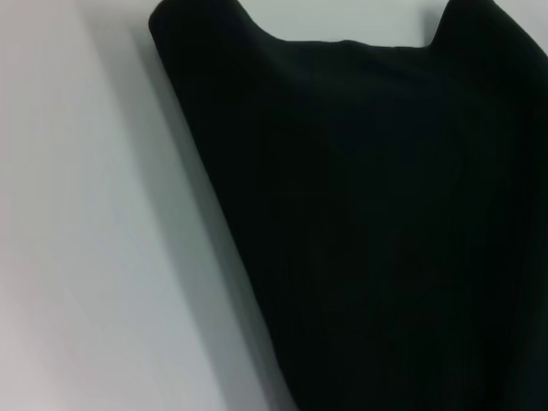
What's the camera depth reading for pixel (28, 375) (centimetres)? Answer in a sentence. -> Looking through the camera, pixel (28, 375) is about 14.9 cm away.
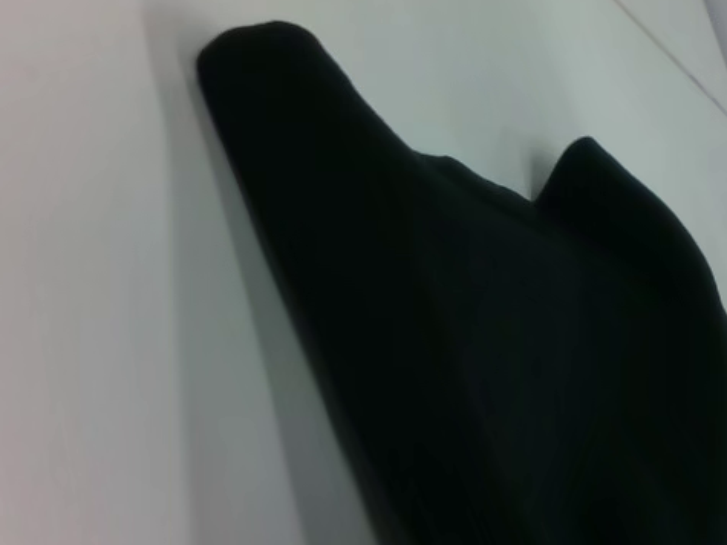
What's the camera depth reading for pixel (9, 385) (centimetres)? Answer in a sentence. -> Looking through the camera, pixel (9, 385) is about 15.4 cm away.
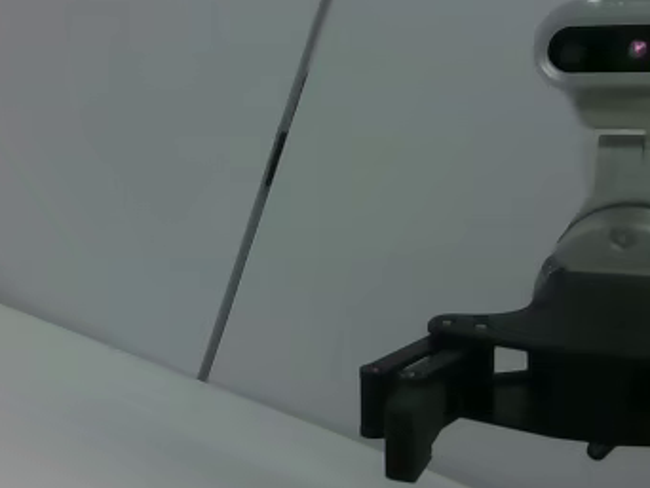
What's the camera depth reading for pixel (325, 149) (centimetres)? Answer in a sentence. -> Looking through the camera, pixel (325, 149) is about 85.6 cm away.
